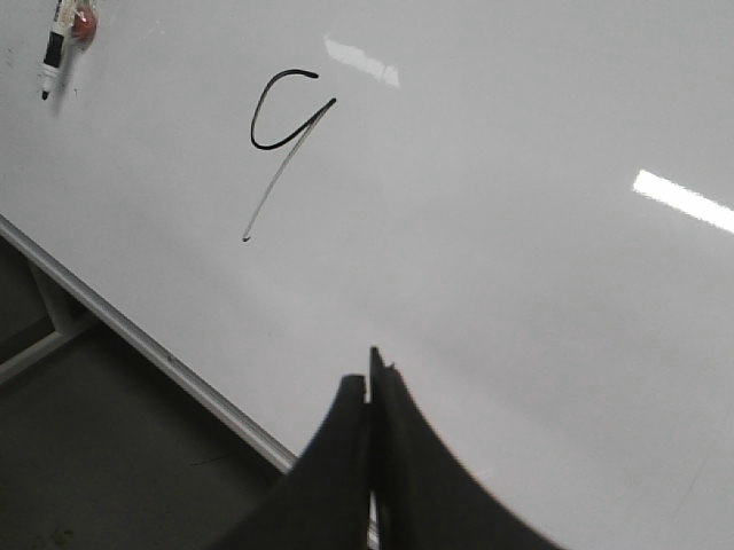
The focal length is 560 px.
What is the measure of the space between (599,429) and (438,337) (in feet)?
0.351

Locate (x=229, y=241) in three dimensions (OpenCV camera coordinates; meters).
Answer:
(-0.106, -0.016, 0.451)

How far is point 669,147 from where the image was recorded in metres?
0.306

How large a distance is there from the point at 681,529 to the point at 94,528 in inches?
40.40

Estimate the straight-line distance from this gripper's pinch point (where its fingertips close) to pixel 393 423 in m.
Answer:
0.027

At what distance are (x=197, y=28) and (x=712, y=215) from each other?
38.3cm

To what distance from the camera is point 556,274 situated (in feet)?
1.095

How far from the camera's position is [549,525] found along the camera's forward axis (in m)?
0.340

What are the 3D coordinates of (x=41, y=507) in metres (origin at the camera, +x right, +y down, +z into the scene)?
(-0.585, 0.447, 1.036)

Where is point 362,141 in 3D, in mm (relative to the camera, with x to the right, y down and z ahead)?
(0, -84, 393)

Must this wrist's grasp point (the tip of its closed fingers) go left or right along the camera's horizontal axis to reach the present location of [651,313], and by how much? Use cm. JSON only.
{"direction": "right", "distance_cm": 15.5}

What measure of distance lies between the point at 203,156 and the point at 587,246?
299 mm

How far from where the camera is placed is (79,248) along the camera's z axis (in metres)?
0.532

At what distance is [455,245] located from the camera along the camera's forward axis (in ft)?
1.192

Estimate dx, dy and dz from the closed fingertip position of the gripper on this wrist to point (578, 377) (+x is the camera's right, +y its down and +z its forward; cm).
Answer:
(12.2, 3.5, 21.2)

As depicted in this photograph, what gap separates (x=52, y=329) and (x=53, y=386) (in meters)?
0.120

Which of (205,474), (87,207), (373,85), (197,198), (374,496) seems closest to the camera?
(374,496)

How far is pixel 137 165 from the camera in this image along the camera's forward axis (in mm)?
490

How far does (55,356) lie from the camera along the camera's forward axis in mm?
1247

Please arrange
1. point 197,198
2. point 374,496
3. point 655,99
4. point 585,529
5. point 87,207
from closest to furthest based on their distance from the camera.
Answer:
point 374,496
point 655,99
point 585,529
point 197,198
point 87,207

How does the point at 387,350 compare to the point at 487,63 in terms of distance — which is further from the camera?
the point at 387,350

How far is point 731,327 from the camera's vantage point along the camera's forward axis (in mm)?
295

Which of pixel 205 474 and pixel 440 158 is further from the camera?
pixel 205 474

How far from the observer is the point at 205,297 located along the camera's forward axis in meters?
0.466

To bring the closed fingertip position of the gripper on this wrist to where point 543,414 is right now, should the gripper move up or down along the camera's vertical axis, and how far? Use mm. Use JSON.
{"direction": "down", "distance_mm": 59}

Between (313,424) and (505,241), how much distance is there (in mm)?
197
